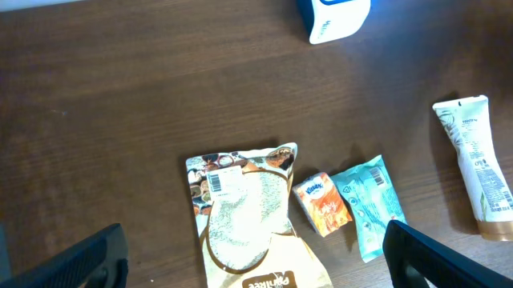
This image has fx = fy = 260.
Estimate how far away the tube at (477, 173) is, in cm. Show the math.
Actual size ≈ 21.2 cm
Opposite edges: (459, 99), (494, 240)
Apparent size = √((494 − 459)² + (240 − 99)²) = 145 px
Depth = focal length × actual size / apparent size = 260 × 21.2 / 145 = 38.0 cm
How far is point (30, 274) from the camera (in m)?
0.061
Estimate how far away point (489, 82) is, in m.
0.441
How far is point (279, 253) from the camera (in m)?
0.338
